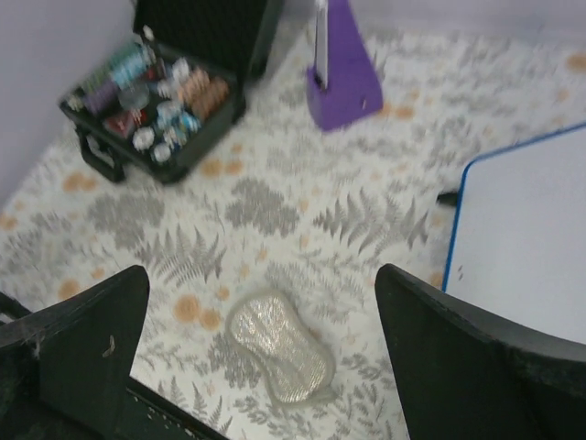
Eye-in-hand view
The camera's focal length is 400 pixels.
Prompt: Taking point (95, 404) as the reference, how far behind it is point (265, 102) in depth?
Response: 60.1 centimetres

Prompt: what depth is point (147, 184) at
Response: 67.0 centimetres

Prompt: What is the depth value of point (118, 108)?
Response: 69.4 centimetres

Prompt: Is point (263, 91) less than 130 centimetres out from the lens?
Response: Yes

